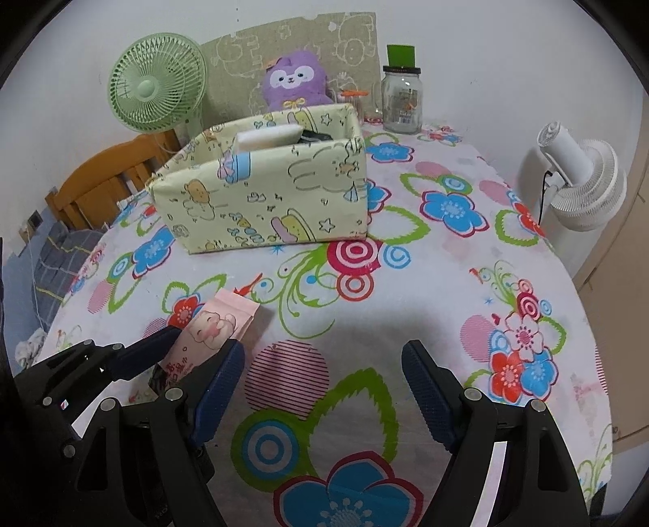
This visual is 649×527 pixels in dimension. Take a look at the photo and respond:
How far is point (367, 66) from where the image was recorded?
0.408 m

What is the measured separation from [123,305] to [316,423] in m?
0.251

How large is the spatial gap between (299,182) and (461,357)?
0.570 feet

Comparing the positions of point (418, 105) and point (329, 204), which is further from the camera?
point (418, 105)

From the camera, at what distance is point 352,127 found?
0.590 feet

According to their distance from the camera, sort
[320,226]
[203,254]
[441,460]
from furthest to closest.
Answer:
[203,254] → [320,226] → [441,460]

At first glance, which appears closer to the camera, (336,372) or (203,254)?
(336,372)

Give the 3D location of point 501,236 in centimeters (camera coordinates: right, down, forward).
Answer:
(19.1, -4.4, 21.4)

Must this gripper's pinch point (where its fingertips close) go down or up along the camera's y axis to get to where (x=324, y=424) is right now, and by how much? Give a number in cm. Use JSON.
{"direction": "down", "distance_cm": 5.4}

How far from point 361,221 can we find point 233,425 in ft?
0.612

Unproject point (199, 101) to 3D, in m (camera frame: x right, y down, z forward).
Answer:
(-0.232, -0.332, 0.341)

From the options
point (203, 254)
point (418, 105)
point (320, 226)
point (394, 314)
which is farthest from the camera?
point (418, 105)

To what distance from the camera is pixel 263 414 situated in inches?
5.63

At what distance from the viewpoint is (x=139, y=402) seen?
0.149 meters

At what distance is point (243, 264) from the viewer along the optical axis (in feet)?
0.763

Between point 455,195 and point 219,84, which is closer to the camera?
point 455,195

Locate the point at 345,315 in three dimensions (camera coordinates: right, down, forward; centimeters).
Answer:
(1.7, 2.8, 18.3)

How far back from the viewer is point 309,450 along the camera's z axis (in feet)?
0.411

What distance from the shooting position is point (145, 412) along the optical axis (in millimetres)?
61

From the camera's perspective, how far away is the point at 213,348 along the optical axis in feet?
0.452

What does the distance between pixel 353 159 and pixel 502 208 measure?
215mm

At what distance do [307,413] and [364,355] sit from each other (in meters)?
0.054

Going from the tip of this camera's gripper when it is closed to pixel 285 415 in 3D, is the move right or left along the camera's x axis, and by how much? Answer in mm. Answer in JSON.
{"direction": "left", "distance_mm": 25}

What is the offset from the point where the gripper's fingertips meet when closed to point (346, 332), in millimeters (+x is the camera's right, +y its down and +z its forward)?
(15, 2, 45)

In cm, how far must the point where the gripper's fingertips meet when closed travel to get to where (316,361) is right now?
4.0

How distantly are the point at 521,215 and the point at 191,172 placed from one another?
1.184ft

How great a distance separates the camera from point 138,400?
150 millimetres
